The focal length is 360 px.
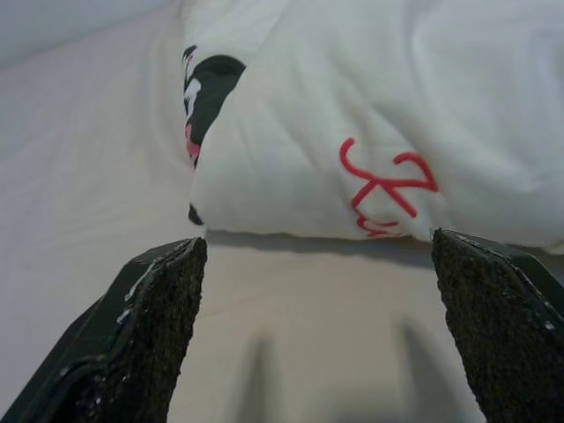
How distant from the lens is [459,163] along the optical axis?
0.467ft

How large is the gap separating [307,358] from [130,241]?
0.547 feet

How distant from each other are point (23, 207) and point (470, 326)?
0.398m

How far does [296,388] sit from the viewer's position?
0.581 ft

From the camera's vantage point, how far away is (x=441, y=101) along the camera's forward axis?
5.82 inches

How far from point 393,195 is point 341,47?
0.079m

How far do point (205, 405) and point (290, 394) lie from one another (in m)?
0.046

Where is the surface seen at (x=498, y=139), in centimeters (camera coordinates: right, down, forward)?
(8.2, -2.8, 13.6)

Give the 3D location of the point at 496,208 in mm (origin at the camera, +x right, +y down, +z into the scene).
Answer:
(84, -1, 140)

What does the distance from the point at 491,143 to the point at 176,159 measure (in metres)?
0.261

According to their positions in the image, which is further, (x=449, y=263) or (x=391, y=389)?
(x=391, y=389)

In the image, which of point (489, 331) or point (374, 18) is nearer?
point (489, 331)

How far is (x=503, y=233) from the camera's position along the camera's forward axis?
145 millimetres

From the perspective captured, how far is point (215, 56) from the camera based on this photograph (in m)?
0.328

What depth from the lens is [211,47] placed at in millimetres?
353

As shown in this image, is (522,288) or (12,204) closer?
(522,288)

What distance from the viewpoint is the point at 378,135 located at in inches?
6.32

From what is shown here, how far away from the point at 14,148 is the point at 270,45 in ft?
1.324

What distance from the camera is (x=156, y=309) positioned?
0.231ft

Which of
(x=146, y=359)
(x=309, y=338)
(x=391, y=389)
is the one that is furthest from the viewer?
(x=309, y=338)

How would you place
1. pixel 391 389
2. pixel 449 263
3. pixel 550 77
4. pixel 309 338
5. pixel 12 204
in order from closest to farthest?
1. pixel 449 263
2. pixel 550 77
3. pixel 391 389
4. pixel 309 338
5. pixel 12 204

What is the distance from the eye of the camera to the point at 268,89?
19.7cm

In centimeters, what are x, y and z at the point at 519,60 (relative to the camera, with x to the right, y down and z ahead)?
(9.5, -6.1, 14.3)
